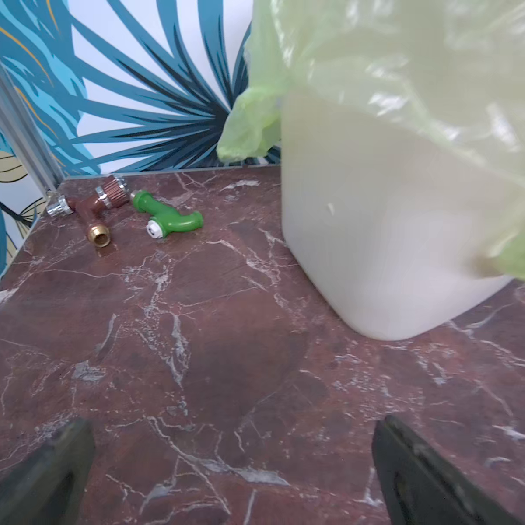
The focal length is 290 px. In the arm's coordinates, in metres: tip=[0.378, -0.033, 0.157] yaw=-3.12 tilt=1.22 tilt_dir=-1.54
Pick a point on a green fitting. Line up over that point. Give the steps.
Green fitting: pixel (170, 220)
Going straight down, the gripper lands at: (241, 495)
Offset right in the picture: about -0.079 m
Offset up in the picture: about 0.250 m
Picture right, in the arm's axes = (cos(yaw), sin(yaw)) = (cos(-3.12), sin(-3.12)) = (-1.000, -0.022)
Picture up, in the arm's axes = (-sin(yaw), cos(yaw)) = (0.022, -1.000)
Move = offset right * picture right + offset up * picture up = -0.079 * (-1.000, -0.022) + 0.250 * (0.022, -1.000) = (0.085, -0.248) m
New position = tip + move = (0.378, -0.033) + (0.085, -0.248) = (0.463, -0.281) m
Distance to move = sqrt(0.085^2 + (-0.248)^2) = 0.262 m
Lined up to begin with (within 0.02 m)? 0.262 >= 0.02, so no
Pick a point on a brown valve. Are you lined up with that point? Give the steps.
Brown valve: pixel (92, 211)
Going straight down, the gripper lands at: (241, 495)
Offset right in the picture: about -0.186 m
Offset up in the picture: about 0.278 m
Picture right, in the arm's axes = (cos(yaw), sin(yaw)) = (cos(-3.12), sin(-3.12)) = (-1.000, -0.022)
Picture up, in the arm's axes = (-sin(yaw), cos(yaw)) = (0.022, -1.000)
Move = offset right * picture right + offset up * picture up = -0.186 * (-1.000, -0.022) + 0.278 * (0.022, -1.000) = (0.192, -0.274) m
New position = tip + move = (0.378, -0.033) + (0.192, -0.274) = (0.570, -0.307) m
Distance to move = sqrt(0.192^2 + (-0.274)^2) = 0.335 m
Lined up (within 0.02 m)? 0.335 >= 0.02, so no
